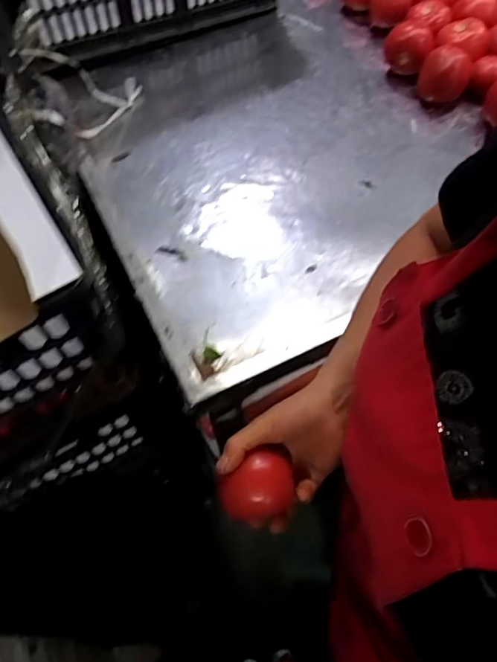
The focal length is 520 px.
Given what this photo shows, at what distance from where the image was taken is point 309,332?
579 mm

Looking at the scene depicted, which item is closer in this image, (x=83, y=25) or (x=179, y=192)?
(x=179, y=192)

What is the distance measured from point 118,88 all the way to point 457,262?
2.518 feet

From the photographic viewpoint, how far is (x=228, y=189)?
70.4 centimetres

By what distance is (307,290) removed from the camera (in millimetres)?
620

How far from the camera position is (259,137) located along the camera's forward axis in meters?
0.760

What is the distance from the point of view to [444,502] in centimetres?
26.1

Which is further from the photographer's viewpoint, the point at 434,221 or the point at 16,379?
the point at 16,379

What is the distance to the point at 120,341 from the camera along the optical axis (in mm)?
664

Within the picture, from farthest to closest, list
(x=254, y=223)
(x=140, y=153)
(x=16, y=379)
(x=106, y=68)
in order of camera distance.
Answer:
(x=106, y=68), (x=140, y=153), (x=254, y=223), (x=16, y=379)

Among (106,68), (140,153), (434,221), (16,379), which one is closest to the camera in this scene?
(434,221)

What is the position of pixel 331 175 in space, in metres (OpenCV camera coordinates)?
(0.114, -0.214, 0.713)

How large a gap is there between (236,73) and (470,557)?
949 mm

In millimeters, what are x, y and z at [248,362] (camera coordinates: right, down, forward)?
(0, 34, 562)

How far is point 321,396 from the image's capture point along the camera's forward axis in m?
0.453

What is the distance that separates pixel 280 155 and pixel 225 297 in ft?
0.814

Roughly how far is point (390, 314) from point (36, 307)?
0.355 m

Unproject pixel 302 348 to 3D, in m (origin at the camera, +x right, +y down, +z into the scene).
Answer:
(0.058, 0.019, 0.563)

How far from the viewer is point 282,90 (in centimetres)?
82.2

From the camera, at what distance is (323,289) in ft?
2.029

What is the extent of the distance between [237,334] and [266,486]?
0.199 metres

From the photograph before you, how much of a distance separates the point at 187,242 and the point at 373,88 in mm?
426

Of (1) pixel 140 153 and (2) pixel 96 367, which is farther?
(1) pixel 140 153
